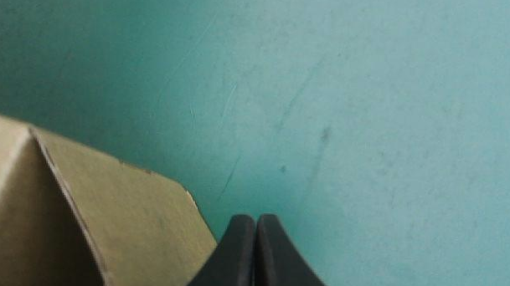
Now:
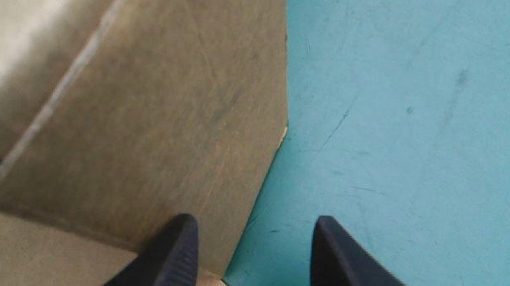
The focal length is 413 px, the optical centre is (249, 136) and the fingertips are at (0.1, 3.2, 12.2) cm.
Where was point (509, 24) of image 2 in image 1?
[364, 80]
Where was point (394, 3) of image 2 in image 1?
[265, 66]
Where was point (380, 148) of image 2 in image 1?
[262, 205]
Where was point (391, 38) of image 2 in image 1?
[265, 101]
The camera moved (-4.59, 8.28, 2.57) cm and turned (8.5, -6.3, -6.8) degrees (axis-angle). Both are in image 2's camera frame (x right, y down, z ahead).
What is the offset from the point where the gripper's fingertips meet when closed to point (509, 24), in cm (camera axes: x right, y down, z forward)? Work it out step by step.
In image 1: (364, 80)
Lens distortion: small
With the camera's turn undone = (364, 80) rotated by (-8.5, 6.3, 6.8) degrees = (416, 158)
Shift in y = 158 - 24 = 134 px
Pixels from centre = 158 - 136 = 22 px
Depth = (focal length * move down - pixels from centre * move ahead) / shift = (413 * 8.28 - 22 * 2.57) / 134 = (3419.64 - 56.54) / 134 = 3363.1 / 134 = 25.1 cm
Right of the camera: about 15.6 cm
Down from the camera: about -6.7 cm
Offset = (right, down, depth) - fingertips = (15.6, -6.7, 25.1) - (0.1, 3.2, 12.2) = (15.5, -9.9, 12.9) cm
Between the fingers? no
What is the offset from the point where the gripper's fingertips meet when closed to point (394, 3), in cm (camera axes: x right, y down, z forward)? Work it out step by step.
In image 1: (265, 66)
Lens distortion: small
With the camera's turn undone = (265, 66) rotated by (-8.5, 6.3, 6.8) degrees = (315, 132)
Shift in y = 132 - 3 = 129 px
Pixels from centre = 132 - 136 = -4 px
Depth = (focal length * move down - pixels from centre * move ahead) / shift = (413 * 8.28 - (-4) * 2.57) / 129 = (3419.64 - (-10.28)) / 129 = 3429.92 / 129 = 26.6 cm
Right of the camera: about 9.2 cm
Down from the camera: about -8.5 cm
Offset = (right, down, depth) - fingertips = (9.2, -8.5, 26.6) - (0.1, 3.2, 12.2) = (9.1, -11.7, 14.4) cm
Between the fingers? no
